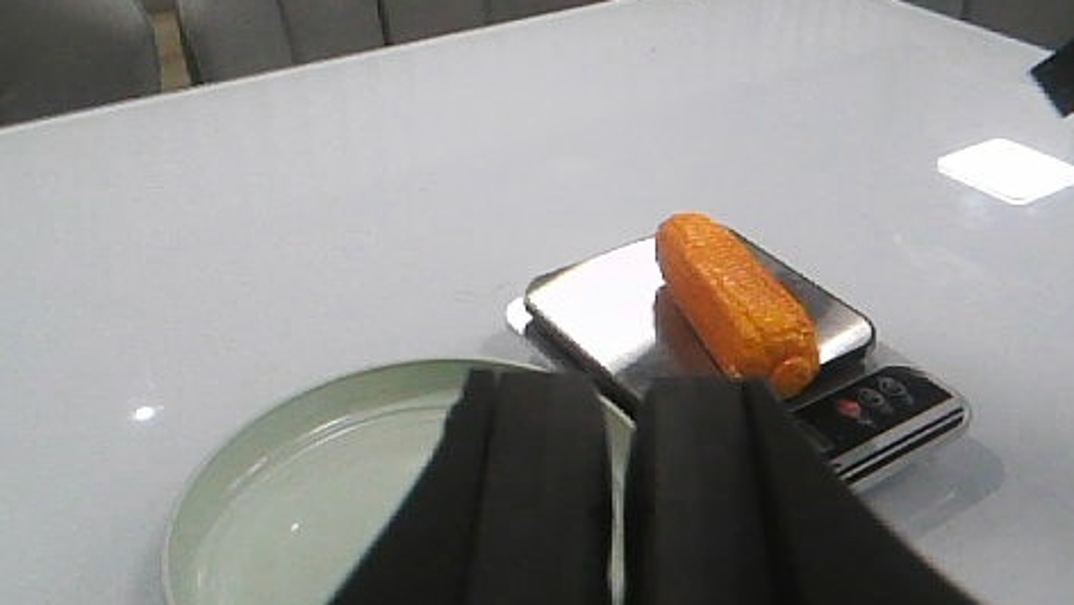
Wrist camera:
<question>How wide do my fingers need to spread to hold the corn in inches? No need to be exact. Number only.</question>
<answer>2</answer>
<question>Depth reading at the corn in inches? No need to be exact. Number only.</question>
<answer>19</answer>
<question>Compute the norm of the vector from the plate at (287, 506) to the corn at (752, 326). [inches] No need to be exact. Number only.</question>
<answer>8</answer>
<question>depth from camera for the plate at (287, 506)
[inches] No need to be exact. Number only.</question>
<answer>19</answer>
